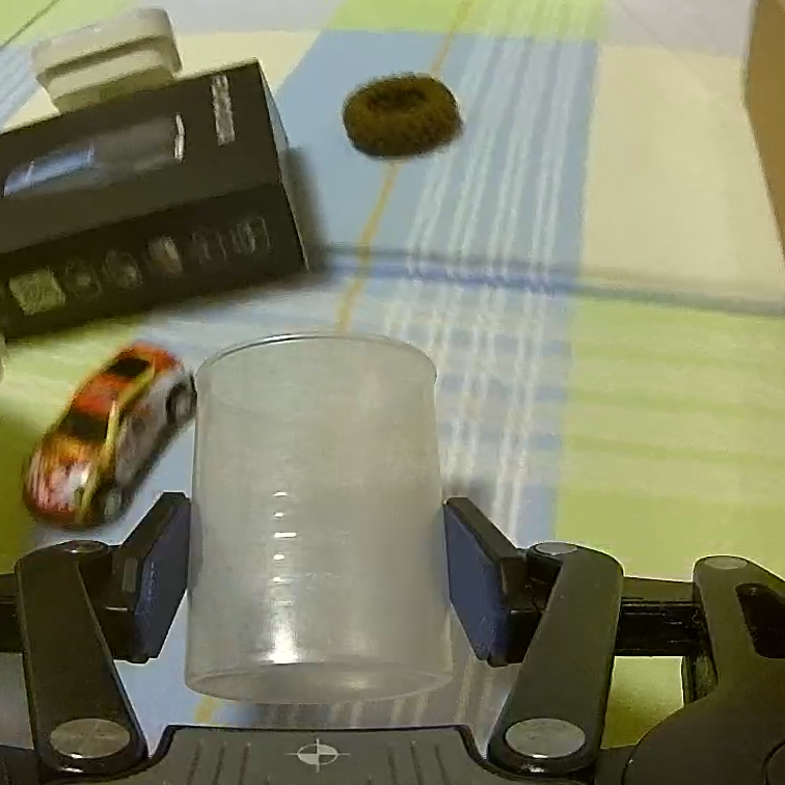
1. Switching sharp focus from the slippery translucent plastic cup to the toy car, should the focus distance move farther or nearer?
Farther
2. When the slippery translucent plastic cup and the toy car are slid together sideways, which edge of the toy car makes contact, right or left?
Right
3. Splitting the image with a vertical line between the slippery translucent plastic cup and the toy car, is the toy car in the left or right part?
Left
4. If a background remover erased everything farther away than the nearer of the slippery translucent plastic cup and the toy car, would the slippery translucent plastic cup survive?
Yes
